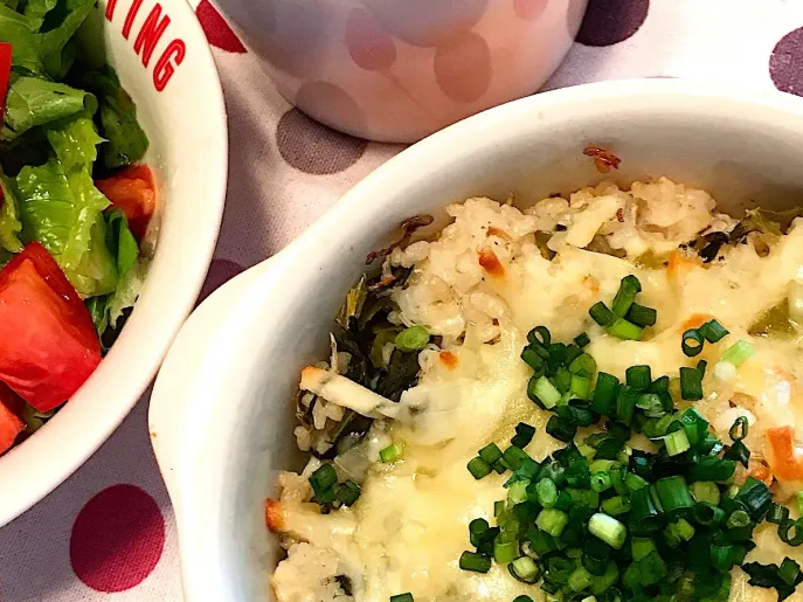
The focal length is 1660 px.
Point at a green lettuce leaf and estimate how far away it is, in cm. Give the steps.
Position in the image: (68, 208)
Endpoints: (54, 129), (87, 297)
Apparent size = √((87 - 54)² + (297 - 129)²) = 171 px
Real size ≈ 3.7 cm
Depth = focal length × real size / apparent size = 1660 × 3.7 / 171 = 35.9 cm
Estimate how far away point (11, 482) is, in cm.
32.3
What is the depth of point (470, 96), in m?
0.336
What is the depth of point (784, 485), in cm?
28.1
